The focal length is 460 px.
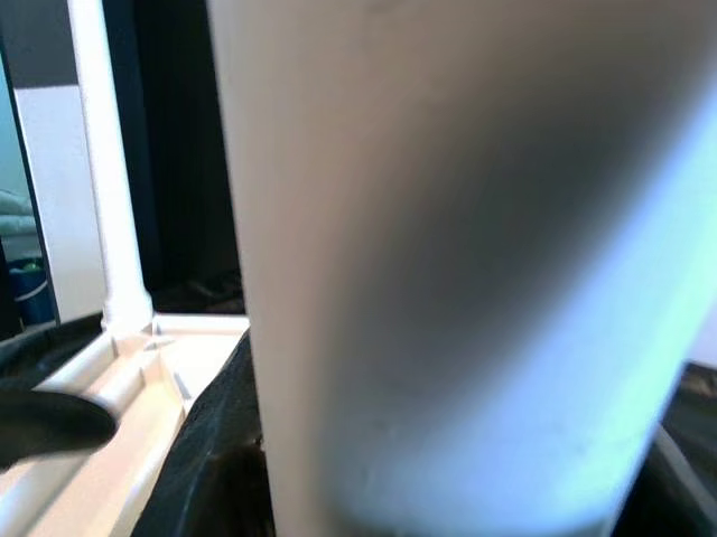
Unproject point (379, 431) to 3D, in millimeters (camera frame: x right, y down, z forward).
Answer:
(3, 23, 61)

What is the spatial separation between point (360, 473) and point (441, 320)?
2.6cm

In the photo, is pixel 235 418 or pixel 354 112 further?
pixel 235 418

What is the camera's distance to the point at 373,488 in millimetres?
65

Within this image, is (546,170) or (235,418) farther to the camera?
(235,418)

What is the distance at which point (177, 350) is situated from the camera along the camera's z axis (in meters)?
0.439

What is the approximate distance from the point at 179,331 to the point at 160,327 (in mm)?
23

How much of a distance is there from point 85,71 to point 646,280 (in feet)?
1.642

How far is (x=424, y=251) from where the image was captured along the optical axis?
53mm

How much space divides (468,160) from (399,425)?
0.118 ft

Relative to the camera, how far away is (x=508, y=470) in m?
0.063

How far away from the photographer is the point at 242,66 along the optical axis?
5.1 centimetres

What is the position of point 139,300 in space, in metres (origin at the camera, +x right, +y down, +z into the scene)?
(-0.234, 0.041, 0.479)

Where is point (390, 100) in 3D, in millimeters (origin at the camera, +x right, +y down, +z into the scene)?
(3, -17, 47)

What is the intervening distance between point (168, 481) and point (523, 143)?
62mm

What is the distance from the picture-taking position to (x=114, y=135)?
0.444m

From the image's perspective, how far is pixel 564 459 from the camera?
0.062 metres

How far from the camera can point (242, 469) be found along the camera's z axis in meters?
0.064

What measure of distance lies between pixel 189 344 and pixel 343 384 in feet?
1.424

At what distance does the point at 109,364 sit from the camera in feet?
1.396
